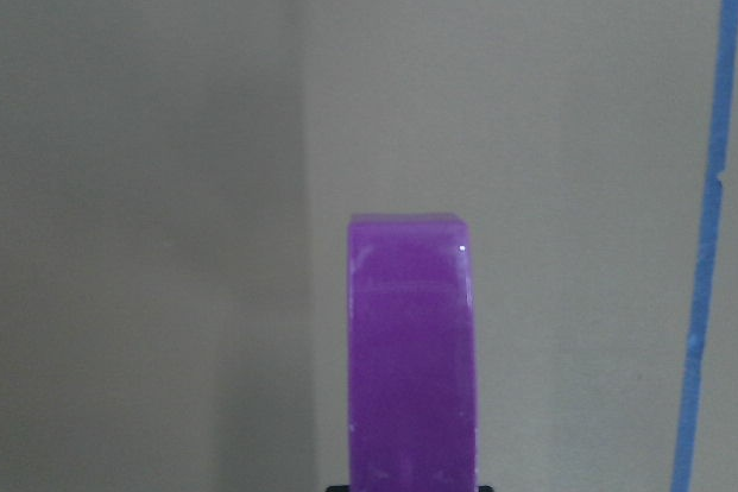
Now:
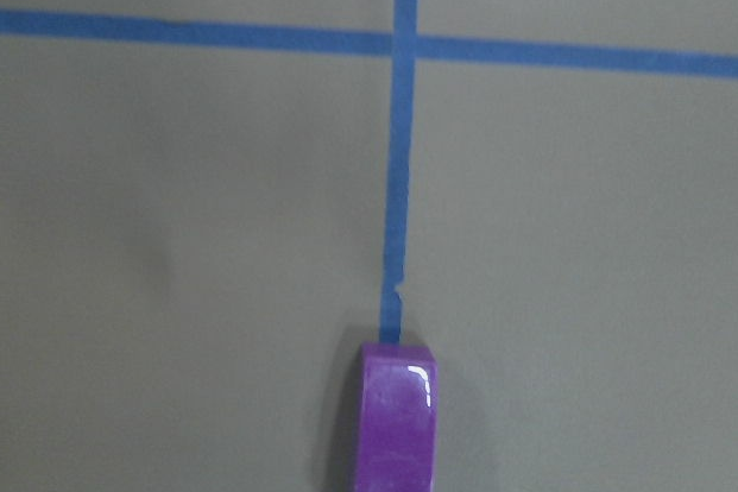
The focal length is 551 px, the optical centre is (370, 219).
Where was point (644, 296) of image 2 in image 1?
out of view
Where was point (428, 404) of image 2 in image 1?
moved
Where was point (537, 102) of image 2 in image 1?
out of view
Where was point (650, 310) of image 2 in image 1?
out of view
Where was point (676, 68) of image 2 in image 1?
out of view
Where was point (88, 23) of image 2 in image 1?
out of view
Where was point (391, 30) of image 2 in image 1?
out of view
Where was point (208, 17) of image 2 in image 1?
out of view
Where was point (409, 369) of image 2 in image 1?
moved
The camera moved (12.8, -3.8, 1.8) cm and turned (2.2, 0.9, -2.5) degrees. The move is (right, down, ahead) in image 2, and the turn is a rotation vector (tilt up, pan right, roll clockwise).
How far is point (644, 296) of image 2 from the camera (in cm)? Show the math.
In image 1: out of view, so can't triangulate
Depth ~ 25.9 cm
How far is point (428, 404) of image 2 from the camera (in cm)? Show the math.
In image 1: it moved, so can't triangulate
Depth ~ 23.0 cm
